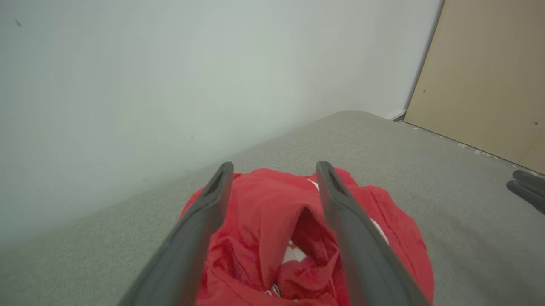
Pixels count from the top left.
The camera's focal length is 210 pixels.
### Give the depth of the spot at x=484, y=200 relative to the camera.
The camera is 13.5 inches from the spot at x=484, y=200.

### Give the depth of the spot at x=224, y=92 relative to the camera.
The camera is 20.0 inches from the spot at x=224, y=92.

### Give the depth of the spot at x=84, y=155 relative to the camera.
The camera is 15.1 inches from the spot at x=84, y=155.

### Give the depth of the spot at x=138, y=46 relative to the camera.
The camera is 14.3 inches from the spot at x=138, y=46.

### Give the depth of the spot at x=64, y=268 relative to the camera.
The camera is 8.8 inches from the spot at x=64, y=268.

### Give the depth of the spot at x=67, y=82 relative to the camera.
The camera is 12.8 inches from the spot at x=67, y=82.

